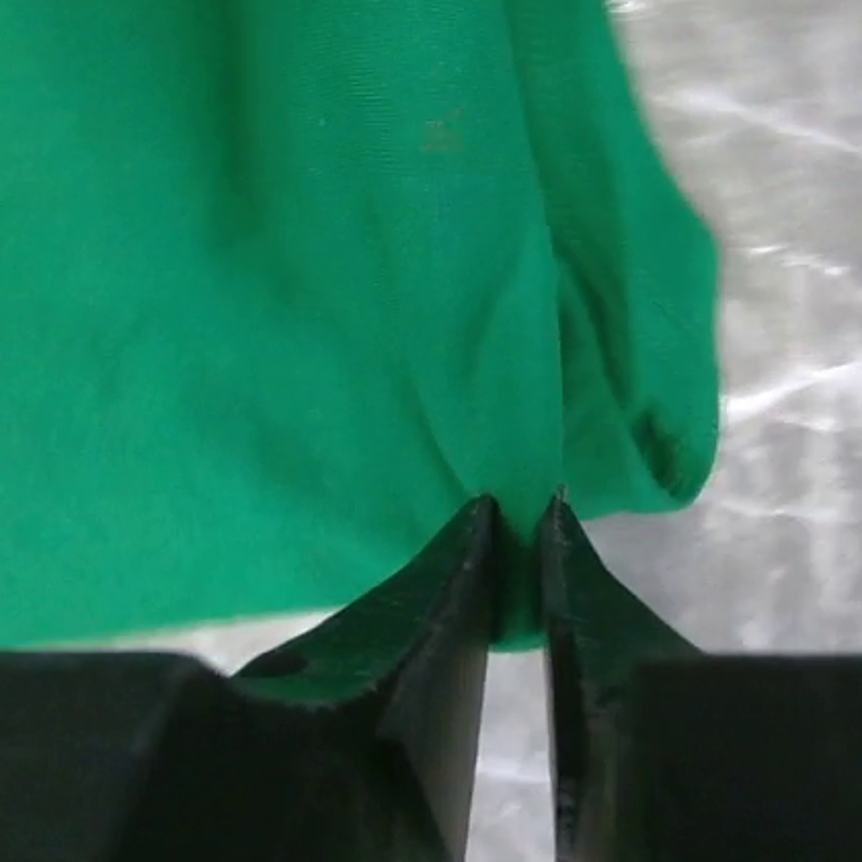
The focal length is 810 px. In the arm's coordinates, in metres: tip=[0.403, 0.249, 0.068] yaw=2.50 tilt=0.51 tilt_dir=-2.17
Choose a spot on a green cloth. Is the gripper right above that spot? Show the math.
Green cloth: at (290, 243)
Spot straight below the gripper: (517, 515)
Offset right in the image ≈ -0.052 m
Offset up in the image ≈ 0.044 m
Image right, in the arm's axes = (cos(yaw), sin(yaw)) = (cos(2.50), sin(2.50)) = (-0.801, 0.598)
Image up, in the arm's axes = (-sin(yaw), cos(yaw)) = (-0.598, -0.801)
Move = offset right * image right + offset up * image up = -0.052 * (-0.801, 0.598) + 0.044 * (-0.598, -0.801) = (0.015, -0.066) m
New position = tip + move = (0.403, 0.249) + (0.015, -0.066) = (0.418, 0.183) m
Length of the move = sqrt(0.015^2 + (-0.066)^2) = 0.068 m
Lined up (within 0.02 m)? 0.068 >= 0.02, so no
